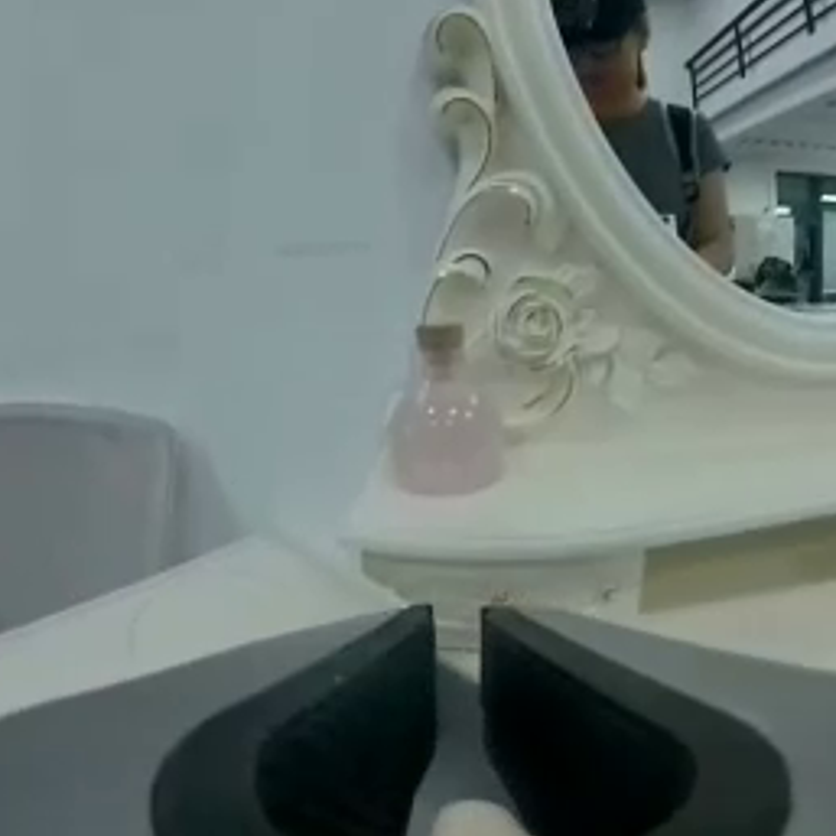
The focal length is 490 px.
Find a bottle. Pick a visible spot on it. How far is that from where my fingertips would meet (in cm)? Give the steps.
Where the fingertips would meet: at (478, 595), depth ≈ 11.0 cm
Bottle: at (444, 427), depth ≈ 30.6 cm
Ahead = object depth − fingertip depth = 30.6 − 11.0 = 19.6 cm
Right of the fingertips ≈ -0.8 cm
Down from the fingertips ≈ -1.7 cm
Straight-line distance = √(ahead² + right² + down²) = √(19.6² + (-0.8)² + (-1.7)²) = 19.7 cm
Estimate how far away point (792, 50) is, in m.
3.715
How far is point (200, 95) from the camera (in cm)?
37.5
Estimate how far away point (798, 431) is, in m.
0.352
